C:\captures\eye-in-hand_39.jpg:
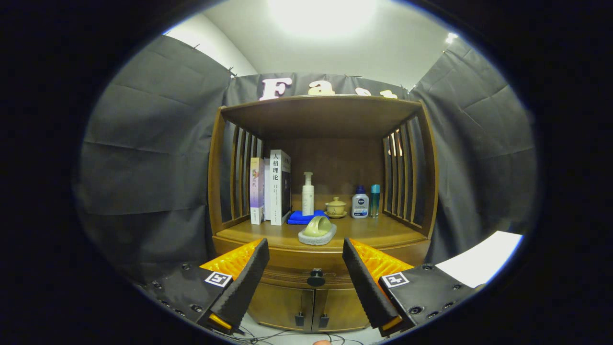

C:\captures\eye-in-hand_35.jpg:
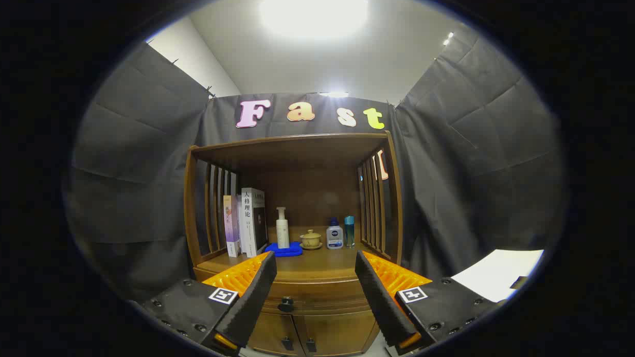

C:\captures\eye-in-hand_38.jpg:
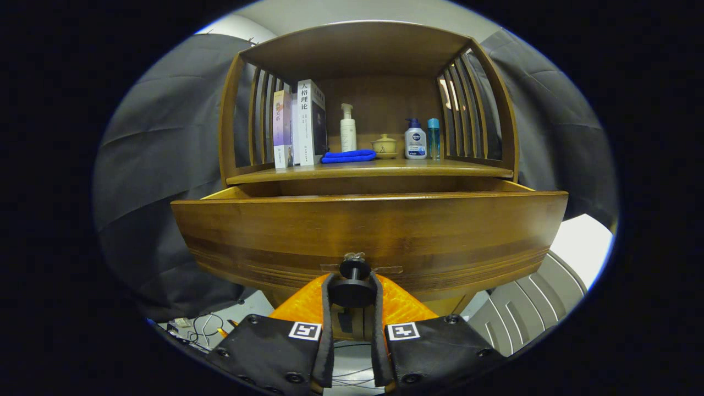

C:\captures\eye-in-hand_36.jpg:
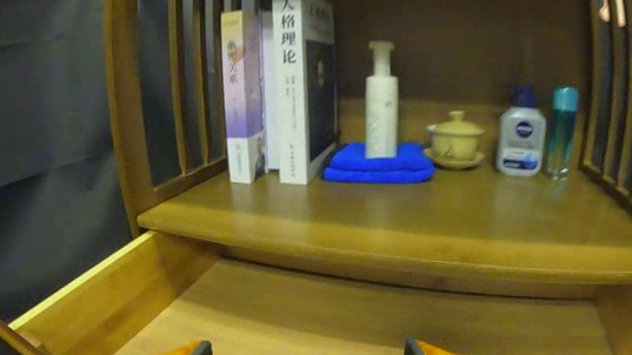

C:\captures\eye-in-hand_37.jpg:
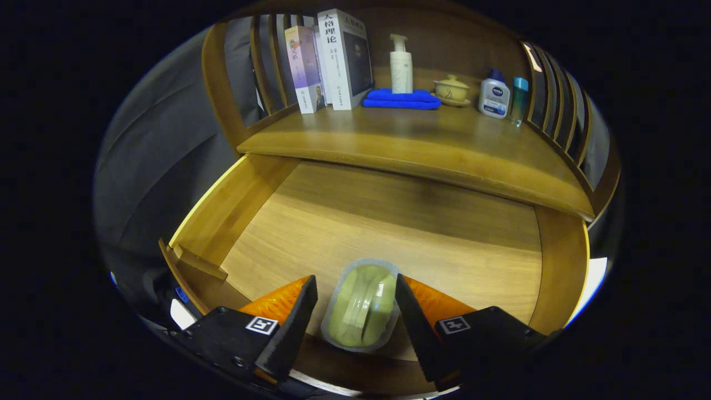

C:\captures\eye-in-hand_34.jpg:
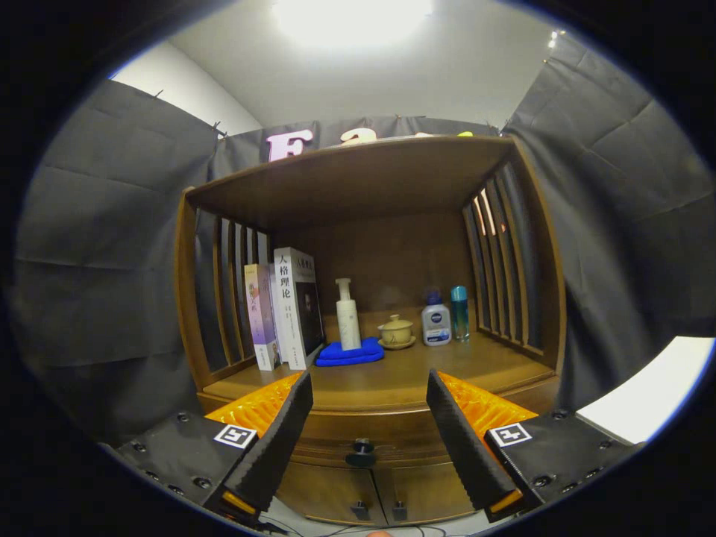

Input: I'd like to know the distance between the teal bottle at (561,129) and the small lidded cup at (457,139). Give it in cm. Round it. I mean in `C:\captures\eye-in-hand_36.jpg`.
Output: 15
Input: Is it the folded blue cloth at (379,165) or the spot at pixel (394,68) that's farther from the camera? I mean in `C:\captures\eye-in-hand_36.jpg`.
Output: spot at pixel (394,68)
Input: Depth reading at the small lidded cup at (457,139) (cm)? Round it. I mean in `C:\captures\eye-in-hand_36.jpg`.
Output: 47
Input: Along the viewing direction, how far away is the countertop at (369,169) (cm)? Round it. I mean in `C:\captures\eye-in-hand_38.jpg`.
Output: 26
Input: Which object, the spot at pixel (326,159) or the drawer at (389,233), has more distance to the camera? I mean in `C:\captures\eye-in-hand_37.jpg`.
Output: drawer at (389,233)
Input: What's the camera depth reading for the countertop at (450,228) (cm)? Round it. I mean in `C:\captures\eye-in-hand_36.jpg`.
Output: 32
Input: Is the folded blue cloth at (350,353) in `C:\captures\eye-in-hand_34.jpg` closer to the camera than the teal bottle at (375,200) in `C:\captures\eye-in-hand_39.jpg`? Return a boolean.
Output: True
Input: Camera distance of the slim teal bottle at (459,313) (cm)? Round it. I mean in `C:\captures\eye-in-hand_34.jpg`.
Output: 49
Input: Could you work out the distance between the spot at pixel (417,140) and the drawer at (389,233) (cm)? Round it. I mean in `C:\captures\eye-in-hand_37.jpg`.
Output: 13
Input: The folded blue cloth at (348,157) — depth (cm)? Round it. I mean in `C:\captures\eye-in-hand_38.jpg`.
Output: 42
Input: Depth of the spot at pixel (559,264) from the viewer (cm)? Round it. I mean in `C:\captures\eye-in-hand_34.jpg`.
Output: 22
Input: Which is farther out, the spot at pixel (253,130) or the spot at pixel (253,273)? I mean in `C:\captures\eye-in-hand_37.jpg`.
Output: spot at pixel (253,130)
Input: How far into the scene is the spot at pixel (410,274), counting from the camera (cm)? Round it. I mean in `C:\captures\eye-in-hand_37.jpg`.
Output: 19
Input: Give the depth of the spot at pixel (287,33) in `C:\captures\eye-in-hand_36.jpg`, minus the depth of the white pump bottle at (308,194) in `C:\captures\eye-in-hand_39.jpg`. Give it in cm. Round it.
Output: -14
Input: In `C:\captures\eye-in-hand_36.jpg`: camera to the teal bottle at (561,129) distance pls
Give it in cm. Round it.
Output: 44
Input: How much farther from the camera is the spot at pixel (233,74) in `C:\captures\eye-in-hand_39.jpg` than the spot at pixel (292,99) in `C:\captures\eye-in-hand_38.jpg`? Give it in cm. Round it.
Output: 73
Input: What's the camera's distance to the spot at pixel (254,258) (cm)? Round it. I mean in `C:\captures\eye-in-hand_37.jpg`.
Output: 22
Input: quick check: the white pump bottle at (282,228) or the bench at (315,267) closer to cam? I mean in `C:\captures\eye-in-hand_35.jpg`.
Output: bench
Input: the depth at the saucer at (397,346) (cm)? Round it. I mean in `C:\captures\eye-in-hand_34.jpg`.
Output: 49
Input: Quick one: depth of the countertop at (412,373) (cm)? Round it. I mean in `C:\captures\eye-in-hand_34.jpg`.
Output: 35
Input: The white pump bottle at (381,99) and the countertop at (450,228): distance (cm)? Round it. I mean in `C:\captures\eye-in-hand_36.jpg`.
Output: 24
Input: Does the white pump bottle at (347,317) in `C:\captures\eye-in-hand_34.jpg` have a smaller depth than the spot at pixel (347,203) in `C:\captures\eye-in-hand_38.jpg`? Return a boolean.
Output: False
